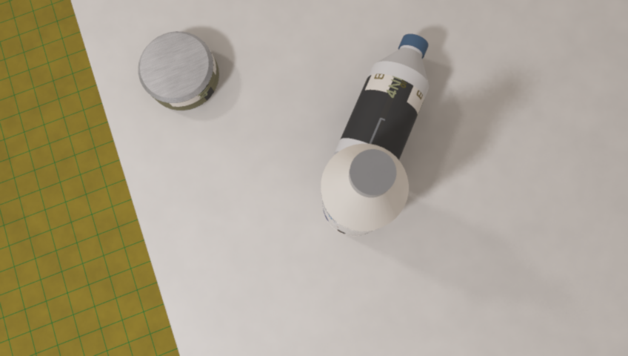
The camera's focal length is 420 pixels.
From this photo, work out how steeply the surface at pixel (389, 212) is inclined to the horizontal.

~62 degrees.

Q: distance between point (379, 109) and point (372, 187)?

~17.2 centimeters.

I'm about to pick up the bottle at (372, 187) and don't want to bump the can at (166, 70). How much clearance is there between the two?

~17.3 centimeters.

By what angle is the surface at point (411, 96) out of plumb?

~57 degrees.

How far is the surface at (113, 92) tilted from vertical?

~90 degrees.

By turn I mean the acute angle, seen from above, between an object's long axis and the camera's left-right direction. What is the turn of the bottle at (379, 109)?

~66 degrees.

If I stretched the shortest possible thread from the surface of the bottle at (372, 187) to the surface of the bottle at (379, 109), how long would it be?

~0.4 centimeters.

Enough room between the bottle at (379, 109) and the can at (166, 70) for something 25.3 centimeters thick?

Nope.

